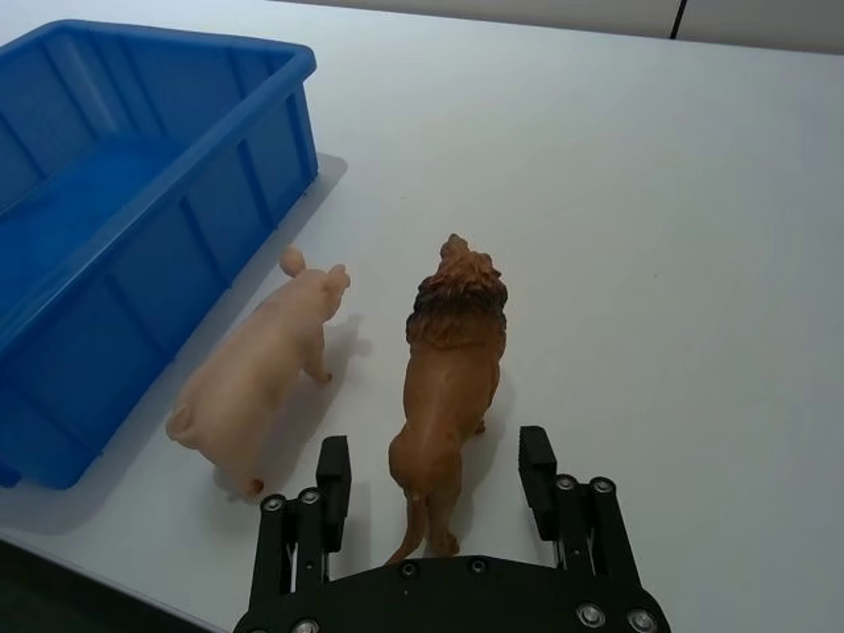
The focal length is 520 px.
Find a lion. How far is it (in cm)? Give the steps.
Position in the image: (452, 356)
Edges: (404, 395), (488, 407)
Size in pixels = √((488 - 404)² + (407 - 395)²) = 85 px
True size ≈ 2.8 cm
Distance = focal length · true size / size in pixels = 520 · 2.8 / 85 = 17.1 cm
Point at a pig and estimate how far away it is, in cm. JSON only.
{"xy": [257, 377], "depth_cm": 17.2}
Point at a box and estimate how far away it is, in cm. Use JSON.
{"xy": [148, 248], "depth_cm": 19.6}
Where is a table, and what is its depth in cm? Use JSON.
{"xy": [686, 238], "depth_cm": 27.0}
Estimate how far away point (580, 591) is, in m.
0.10
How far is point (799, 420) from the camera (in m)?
0.20
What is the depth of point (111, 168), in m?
0.33
